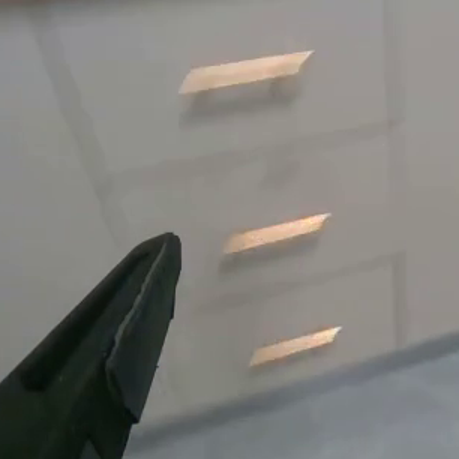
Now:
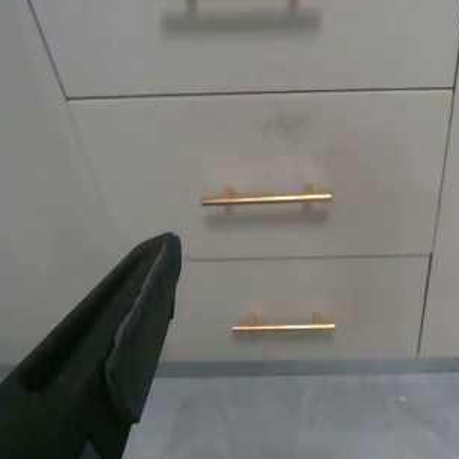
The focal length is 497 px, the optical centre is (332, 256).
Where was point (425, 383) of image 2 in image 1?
[411, 369]
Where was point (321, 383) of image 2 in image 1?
[328, 395]
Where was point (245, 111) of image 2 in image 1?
[247, 170]
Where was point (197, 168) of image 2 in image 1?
[210, 225]
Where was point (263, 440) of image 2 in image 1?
[298, 455]
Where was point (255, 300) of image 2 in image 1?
[263, 333]
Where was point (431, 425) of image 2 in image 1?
[429, 397]
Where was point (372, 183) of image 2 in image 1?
[346, 208]
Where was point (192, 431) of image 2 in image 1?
out of view
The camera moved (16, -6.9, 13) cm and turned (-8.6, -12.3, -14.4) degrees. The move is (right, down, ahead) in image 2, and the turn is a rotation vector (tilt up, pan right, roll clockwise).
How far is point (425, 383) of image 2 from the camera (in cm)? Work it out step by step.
In image 1: (411, 369)
Lens distortion: small
Corrected for the turn = (411, 369) rotated by (8.6, 12.3, 14.4) degrees = (499, 327)
Disparity in x = 499 - 425 = 74 px
Pixels from centre = 499 - 332 = 167 px
Depth = (focal length × move right - pixels from centre × move ahead) / disparity = (497 × 16 - 167 × 13) / 74 = (7952 - 2171) / 74 = 5781 / 74 = 78.1 cm
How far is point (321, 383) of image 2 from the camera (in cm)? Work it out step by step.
In image 1: (328, 395)
Lens distortion: small
Corrected for the turn = (328, 395) rotated by (8.6, 12.3, 14.4) degrees = (409, 327)
Disparity in x = 409 - 321 = 88 px
Pixels from centre = 409 - 332 = 77 px
Depth = (focal length × move right - pixels from centre × move ahead) / disparity = (497 × 16 - 77 × 13) / 88 = (7952 - 1001) / 88 = 6951 / 88 = 79.0 cm
